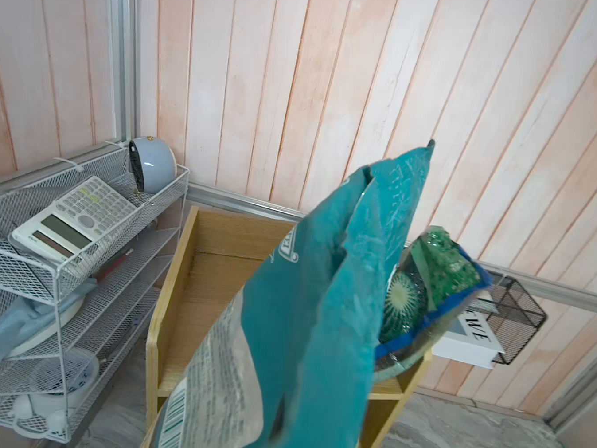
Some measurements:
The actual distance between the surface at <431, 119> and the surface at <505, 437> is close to 73.8cm.
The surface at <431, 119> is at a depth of 55.9cm.
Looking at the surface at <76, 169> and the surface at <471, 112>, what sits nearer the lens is the surface at <76, 169>.
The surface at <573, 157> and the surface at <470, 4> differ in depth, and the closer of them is the surface at <470, 4>.
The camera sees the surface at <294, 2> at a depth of 50.2cm.
